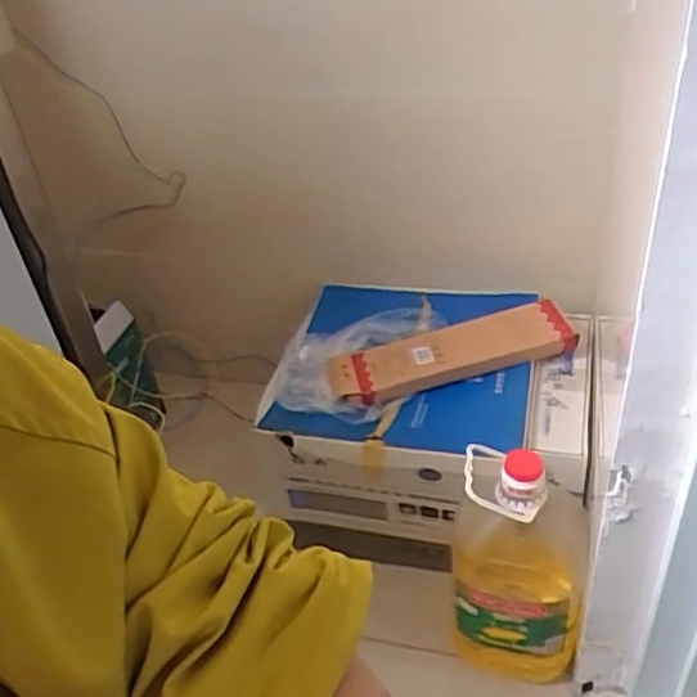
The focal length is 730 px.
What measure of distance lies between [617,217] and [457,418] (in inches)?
16.83

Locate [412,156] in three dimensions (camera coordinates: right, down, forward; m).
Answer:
(0.099, -0.298, 1.135)

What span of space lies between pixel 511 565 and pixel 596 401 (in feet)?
0.905

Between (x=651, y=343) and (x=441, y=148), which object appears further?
(x=441, y=148)

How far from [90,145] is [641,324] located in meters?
0.865

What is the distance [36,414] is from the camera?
260mm

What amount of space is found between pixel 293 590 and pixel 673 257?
1.265 feet

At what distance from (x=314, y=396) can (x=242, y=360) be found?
0.410 metres

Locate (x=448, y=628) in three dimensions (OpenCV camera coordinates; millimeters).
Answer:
(137, 384, 1006)

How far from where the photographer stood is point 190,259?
4.633 feet

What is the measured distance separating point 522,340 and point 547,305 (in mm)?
85

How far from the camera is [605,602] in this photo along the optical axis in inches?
30.46

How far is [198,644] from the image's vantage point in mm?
282

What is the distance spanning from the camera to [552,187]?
112.8 centimetres

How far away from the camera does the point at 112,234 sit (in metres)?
1.416

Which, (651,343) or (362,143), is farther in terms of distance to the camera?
(362,143)

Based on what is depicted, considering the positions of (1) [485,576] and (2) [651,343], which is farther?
(1) [485,576]

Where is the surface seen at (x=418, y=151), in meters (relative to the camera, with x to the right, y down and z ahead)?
(0.107, -0.302, 1.120)

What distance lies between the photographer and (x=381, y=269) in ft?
4.311

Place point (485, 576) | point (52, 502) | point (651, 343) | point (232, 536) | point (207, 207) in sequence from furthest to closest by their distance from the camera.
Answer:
point (207, 207)
point (485, 576)
point (651, 343)
point (232, 536)
point (52, 502)

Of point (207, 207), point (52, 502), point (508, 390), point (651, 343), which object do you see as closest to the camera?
point (52, 502)

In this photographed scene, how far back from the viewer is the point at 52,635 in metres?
0.247

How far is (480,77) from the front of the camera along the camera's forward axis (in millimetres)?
958
